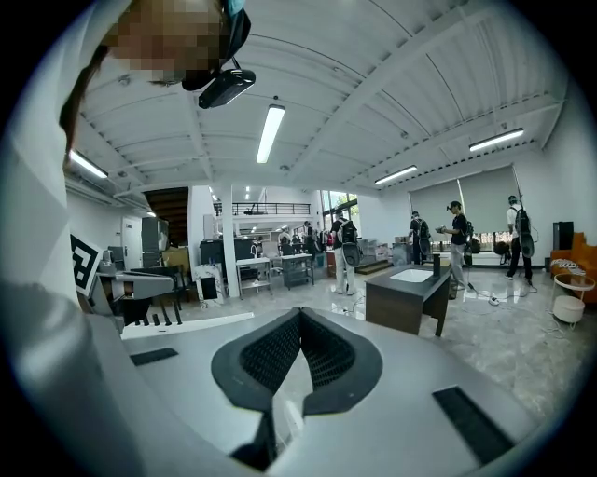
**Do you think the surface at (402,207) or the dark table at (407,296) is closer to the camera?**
The dark table at (407,296).

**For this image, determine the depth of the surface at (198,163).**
Approx. 2.31m.

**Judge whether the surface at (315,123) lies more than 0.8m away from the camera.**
Yes.

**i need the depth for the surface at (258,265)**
Approx. 3.18m.

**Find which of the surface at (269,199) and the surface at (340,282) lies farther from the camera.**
The surface at (269,199).

